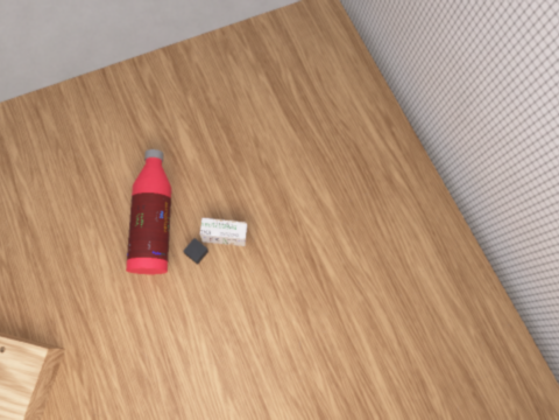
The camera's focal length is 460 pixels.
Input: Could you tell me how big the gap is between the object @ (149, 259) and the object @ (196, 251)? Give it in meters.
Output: about 0.022 m
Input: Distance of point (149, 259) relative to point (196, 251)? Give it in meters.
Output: about 0.075 m
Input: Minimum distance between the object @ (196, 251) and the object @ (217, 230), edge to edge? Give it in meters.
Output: about 0.006 m
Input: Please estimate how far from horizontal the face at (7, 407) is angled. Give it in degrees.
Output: about 0°
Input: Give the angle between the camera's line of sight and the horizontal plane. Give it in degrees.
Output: about 73°
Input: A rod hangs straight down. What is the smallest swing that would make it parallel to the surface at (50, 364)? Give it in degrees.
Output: about 0°
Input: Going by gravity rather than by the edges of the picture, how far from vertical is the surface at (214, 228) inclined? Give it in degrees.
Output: about 90°
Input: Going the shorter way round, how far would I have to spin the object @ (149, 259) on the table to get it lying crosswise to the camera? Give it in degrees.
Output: about 89°
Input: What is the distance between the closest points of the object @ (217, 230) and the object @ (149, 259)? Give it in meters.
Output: about 0.050 m
